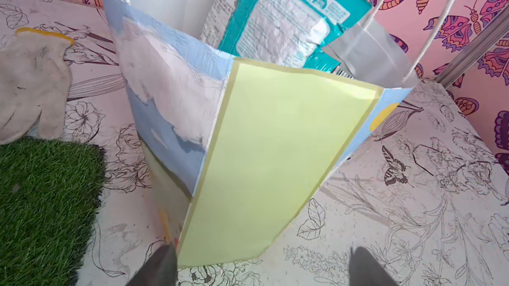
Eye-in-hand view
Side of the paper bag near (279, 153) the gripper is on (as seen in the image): left
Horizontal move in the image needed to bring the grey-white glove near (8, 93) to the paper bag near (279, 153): right.
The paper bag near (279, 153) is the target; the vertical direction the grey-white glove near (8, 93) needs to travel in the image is down.
